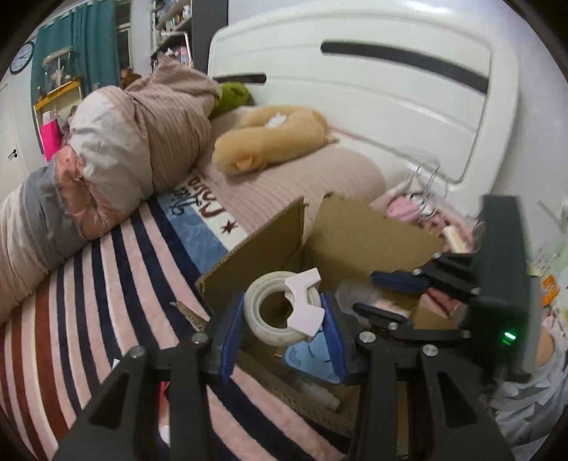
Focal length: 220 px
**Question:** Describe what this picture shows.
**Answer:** A black gripper with blue fingertips holds a roll of white tape over an open cardboard box on a bed, with another black device reaching in from the right.

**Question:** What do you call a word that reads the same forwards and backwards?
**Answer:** A palindrome

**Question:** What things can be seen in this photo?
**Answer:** A bed with striped bedding, a bundled quilt, a plush toy, a pillow, an open cardboard box, a roll of white tape and black robotic grippers are in view.

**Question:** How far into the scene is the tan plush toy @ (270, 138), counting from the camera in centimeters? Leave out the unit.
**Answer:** 43.3

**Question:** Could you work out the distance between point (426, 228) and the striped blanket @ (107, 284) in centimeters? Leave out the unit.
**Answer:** 69.9

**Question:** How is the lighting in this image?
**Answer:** The scene is lit well enough to see the bed and box clearly, while the black gripper parts look dark.

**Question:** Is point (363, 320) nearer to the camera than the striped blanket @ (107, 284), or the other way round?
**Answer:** point (363, 320)

